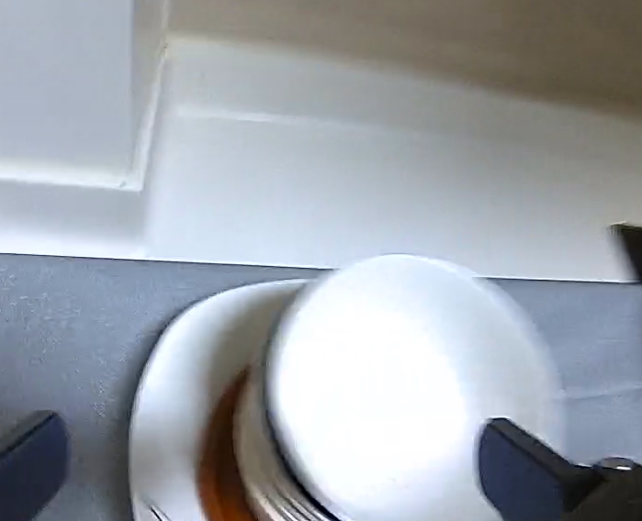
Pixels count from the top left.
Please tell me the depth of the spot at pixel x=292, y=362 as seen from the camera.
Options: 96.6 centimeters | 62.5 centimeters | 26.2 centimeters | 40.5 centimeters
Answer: 26.2 centimeters
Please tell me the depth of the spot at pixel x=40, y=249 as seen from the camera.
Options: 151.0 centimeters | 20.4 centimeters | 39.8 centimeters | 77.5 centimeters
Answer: 39.8 centimeters
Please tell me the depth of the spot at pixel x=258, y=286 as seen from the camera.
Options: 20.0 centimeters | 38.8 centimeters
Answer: 38.8 centimeters
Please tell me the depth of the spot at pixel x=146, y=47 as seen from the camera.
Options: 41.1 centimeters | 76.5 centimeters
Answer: 41.1 centimeters
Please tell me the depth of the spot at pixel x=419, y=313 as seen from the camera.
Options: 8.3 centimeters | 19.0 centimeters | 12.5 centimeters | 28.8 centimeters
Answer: 28.8 centimeters
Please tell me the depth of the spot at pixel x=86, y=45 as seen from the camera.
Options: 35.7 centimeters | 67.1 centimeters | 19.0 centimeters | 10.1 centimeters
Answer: 35.7 centimeters
